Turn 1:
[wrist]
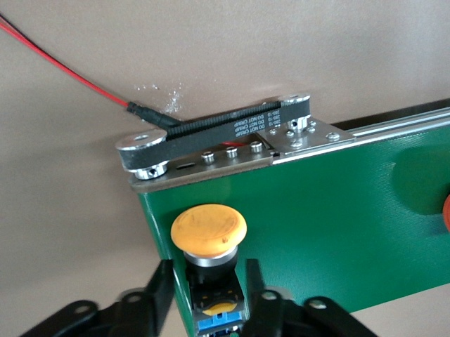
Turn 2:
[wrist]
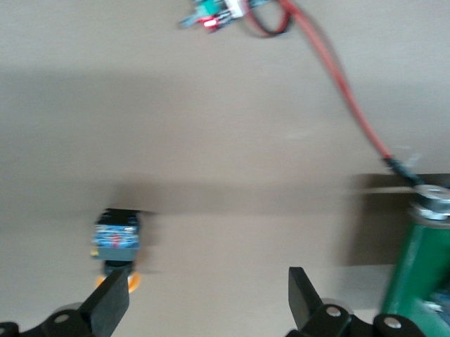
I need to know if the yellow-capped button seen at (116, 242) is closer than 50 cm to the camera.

Yes.

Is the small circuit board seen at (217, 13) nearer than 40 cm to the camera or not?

Yes.

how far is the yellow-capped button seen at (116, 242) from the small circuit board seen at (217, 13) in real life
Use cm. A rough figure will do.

21 cm.

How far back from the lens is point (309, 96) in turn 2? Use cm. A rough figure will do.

24 cm.

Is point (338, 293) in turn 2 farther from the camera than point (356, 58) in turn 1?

Yes.

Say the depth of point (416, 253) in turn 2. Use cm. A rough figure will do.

23 cm.

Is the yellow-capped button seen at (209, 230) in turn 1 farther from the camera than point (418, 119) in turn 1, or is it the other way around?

Point (418, 119) in turn 1.

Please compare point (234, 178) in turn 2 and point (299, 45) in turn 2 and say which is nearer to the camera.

Point (299, 45) in turn 2.

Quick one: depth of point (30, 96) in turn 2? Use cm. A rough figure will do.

22 cm.

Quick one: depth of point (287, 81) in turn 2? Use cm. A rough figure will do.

23 cm.

